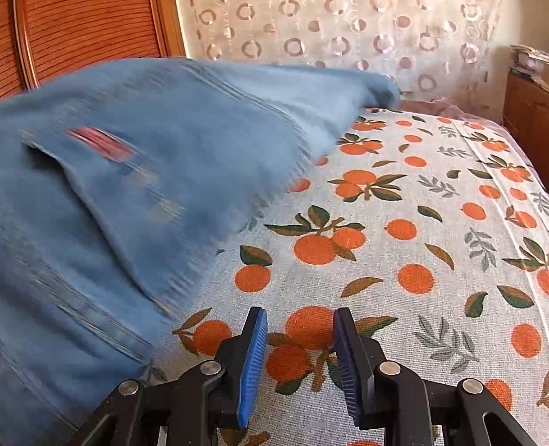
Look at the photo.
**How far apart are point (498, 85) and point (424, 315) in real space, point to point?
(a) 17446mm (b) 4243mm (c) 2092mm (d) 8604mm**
c

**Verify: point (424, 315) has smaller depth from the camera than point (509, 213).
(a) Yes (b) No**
a

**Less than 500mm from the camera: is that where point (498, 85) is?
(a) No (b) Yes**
a

